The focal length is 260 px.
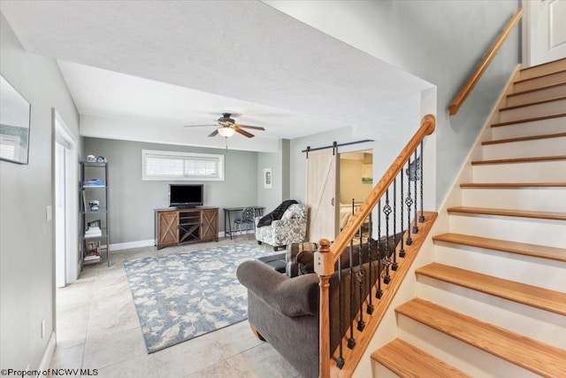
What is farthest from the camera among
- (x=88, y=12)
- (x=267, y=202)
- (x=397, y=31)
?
(x=267, y=202)

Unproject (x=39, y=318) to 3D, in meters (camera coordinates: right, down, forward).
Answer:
(-1.73, 0.92, 1.85)

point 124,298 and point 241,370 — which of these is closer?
point 241,370

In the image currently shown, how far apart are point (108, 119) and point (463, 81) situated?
17.2 feet

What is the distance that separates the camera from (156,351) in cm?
221

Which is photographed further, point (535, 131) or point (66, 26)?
point (535, 131)

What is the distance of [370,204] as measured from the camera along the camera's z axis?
1599mm

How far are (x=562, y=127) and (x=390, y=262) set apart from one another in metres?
1.91

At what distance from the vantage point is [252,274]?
2182 mm

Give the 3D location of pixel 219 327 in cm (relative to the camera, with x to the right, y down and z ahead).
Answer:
(-63, 137, 258)

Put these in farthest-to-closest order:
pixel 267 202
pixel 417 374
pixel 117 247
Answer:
pixel 267 202 → pixel 117 247 → pixel 417 374

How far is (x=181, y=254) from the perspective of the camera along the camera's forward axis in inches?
207

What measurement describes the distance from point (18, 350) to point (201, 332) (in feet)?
4.42

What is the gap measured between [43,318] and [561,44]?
231 inches

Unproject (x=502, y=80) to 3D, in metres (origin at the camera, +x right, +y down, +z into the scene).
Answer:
(2.26, -1.12, 2.69)

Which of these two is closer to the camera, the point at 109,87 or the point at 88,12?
the point at 88,12

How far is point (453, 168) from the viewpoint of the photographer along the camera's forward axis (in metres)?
2.13

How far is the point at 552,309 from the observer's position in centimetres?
130

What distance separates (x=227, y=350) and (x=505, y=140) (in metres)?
3.02

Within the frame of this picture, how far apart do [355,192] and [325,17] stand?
23.4 ft

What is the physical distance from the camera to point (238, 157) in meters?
7.23

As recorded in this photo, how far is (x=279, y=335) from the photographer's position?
6.61 feet

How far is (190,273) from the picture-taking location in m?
4.11
